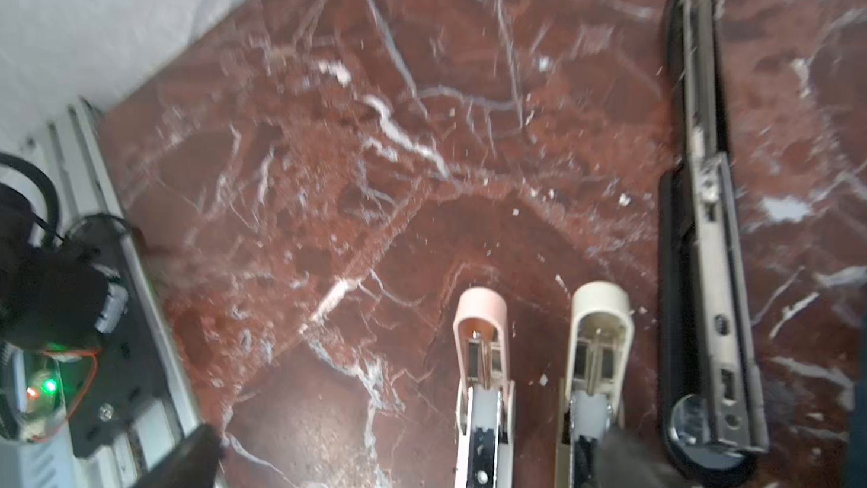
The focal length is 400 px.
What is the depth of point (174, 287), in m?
0.327
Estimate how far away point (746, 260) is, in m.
0.215
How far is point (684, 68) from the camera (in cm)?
24.8
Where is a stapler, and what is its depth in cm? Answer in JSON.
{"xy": [486, 391], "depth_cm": 20.5}
